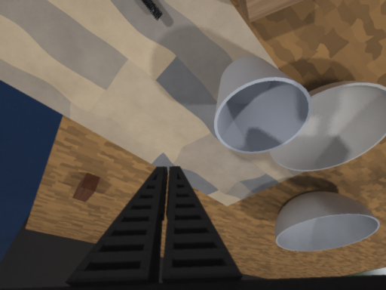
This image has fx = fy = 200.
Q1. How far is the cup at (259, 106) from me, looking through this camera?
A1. about 25.8 centimetres

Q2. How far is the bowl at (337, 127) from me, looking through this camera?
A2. about 29.9 centimetres

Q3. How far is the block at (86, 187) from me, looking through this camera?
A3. about 36.4 centimetres

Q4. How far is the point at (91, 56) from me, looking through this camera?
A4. about 22.9 centimetres

